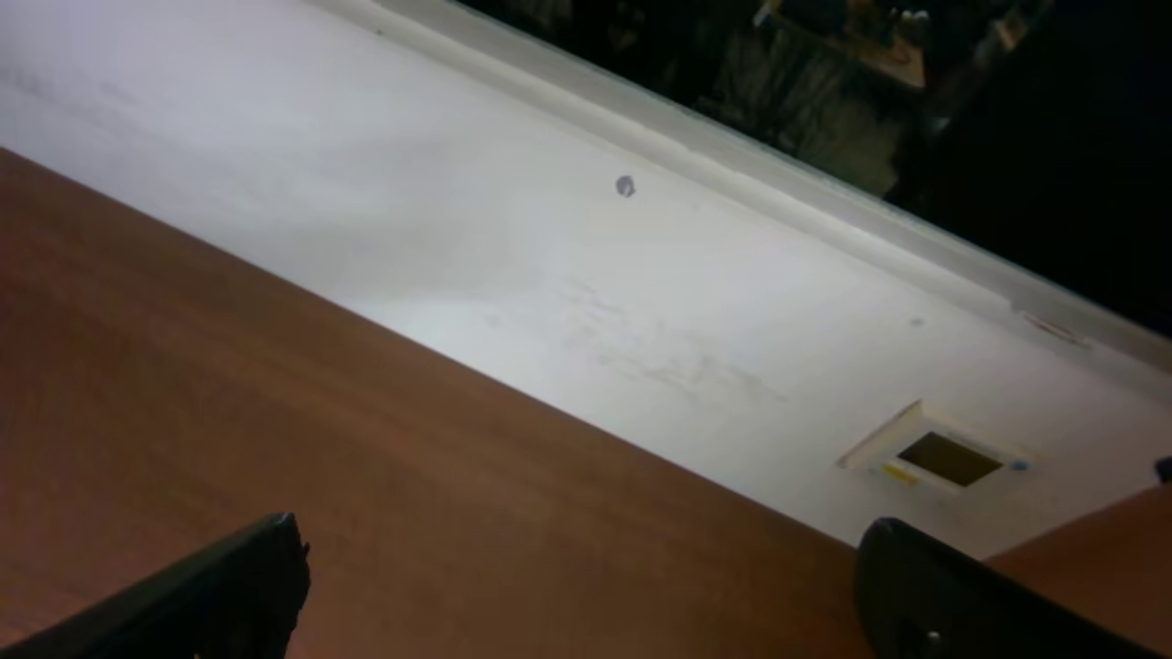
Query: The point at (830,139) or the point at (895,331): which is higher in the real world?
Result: The point at (830,139)
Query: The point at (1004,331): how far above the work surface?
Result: About 36.4 cm
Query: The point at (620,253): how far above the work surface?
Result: About 26.5 cm
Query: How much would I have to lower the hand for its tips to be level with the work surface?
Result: About 52.2 cm
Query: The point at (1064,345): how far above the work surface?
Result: About 37.5 cm
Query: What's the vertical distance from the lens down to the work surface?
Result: About 61.2 cm
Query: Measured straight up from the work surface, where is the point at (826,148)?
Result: About 41.6 cm
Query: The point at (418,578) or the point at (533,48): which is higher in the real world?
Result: The point at (533,48)
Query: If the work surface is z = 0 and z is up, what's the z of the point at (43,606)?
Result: About 0.0 cm
